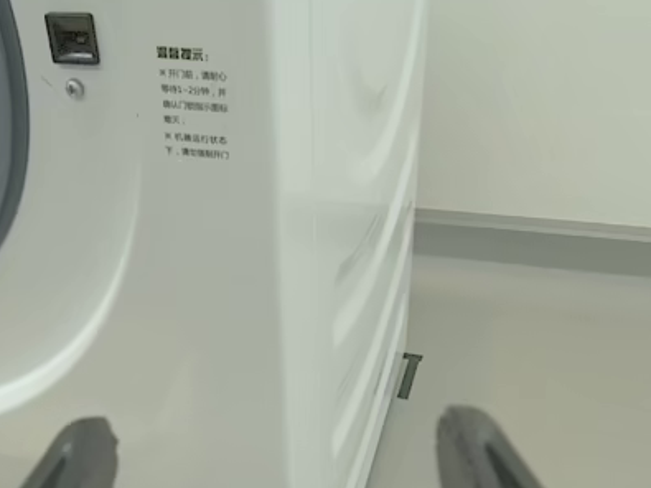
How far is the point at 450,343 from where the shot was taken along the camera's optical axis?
95.4cm

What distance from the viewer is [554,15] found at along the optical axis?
930 mm

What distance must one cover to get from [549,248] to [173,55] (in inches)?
35.63

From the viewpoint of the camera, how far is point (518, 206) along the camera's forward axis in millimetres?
1048

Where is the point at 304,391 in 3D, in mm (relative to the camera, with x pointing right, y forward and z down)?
(-12, 444, 81)

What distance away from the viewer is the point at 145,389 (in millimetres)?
434

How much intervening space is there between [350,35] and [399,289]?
14.88 inches

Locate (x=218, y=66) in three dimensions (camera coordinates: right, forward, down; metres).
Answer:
(-0.043, 0.332, -0.070)

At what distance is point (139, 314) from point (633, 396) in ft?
2.114

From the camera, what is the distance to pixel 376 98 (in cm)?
54.3

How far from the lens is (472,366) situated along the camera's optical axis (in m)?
0.915

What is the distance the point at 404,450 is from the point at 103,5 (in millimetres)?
565

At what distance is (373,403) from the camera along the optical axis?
0.723m

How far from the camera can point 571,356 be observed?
93.5 cm

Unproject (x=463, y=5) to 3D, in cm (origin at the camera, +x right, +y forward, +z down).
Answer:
(15.1, 94.1, -26.0)

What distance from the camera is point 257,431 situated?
1.411ft
